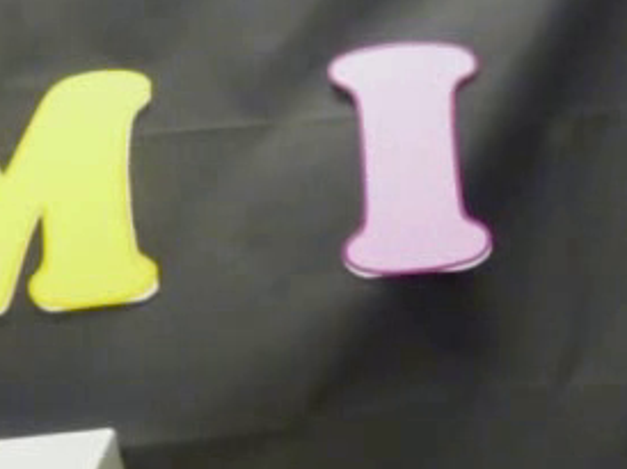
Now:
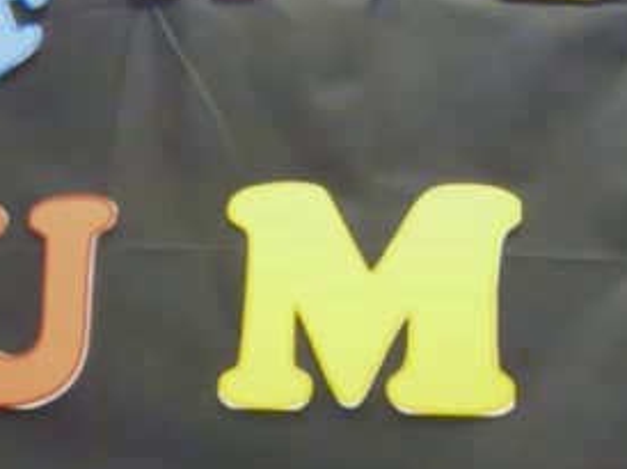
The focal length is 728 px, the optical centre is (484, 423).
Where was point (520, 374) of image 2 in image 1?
[161, 254]
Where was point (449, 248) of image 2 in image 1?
[79, 137]
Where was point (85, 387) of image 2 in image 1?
out of view
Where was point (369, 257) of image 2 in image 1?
[0, 160]
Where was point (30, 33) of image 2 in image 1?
out of view
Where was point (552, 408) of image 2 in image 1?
[198, 285]
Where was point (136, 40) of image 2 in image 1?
out of view
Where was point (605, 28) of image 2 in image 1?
out of view
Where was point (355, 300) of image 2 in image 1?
out of view
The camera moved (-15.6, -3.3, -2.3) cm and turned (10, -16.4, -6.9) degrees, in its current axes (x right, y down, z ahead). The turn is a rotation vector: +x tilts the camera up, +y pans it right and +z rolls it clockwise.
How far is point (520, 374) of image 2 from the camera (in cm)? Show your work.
In image 1: (161, 254)
Lens distortion: too large to triangulate
Depth ~ 82.9 cm
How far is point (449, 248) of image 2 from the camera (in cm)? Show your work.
In image 1: (79, 137)
Lens distortion: too large to triangulate
Depth ~ 81.1 cm
